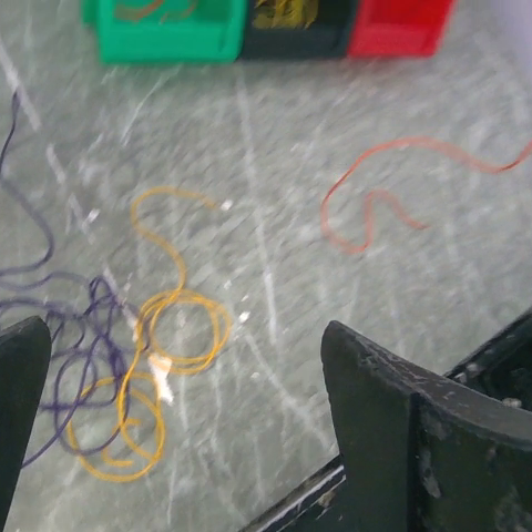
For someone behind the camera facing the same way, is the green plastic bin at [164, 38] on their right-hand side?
No.

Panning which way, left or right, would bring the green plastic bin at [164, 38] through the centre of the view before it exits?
Left.

